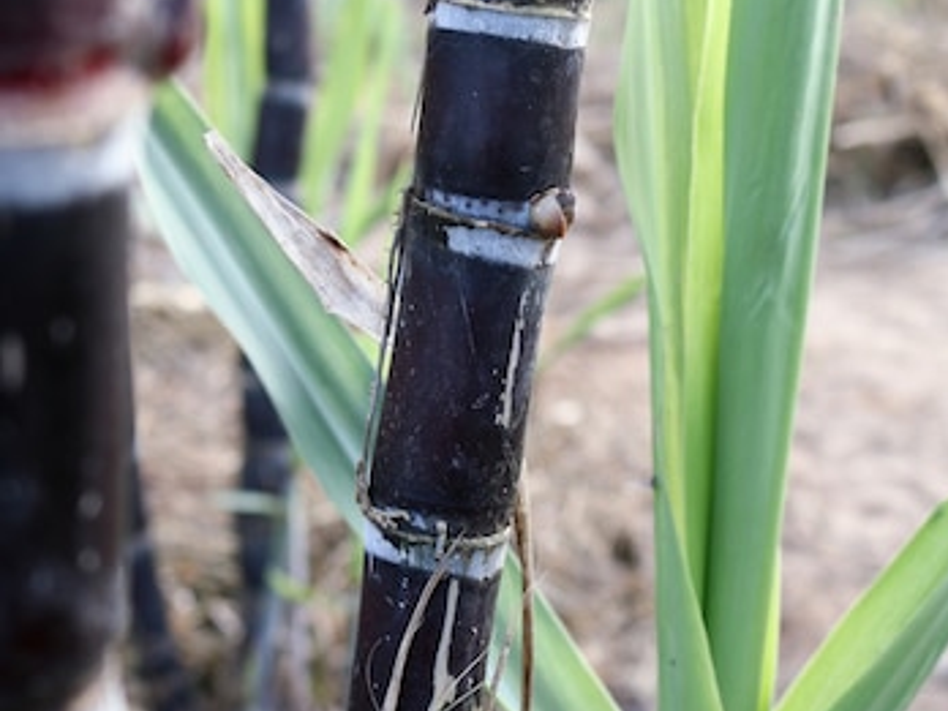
From where the picture was taken, the pale fibrous leaf sheath at pixel 311,249 is about 56.9 centimetres away.
Looking through the camera, the green sugarcane leaf at pixel 330,453 is about 61.0 centimetres away.
Measured from the camera, the farther of point 491,358 and point 687,467 is point 687,467.
As for point 80,499 and point 698,409, the farther away is point 698,409.
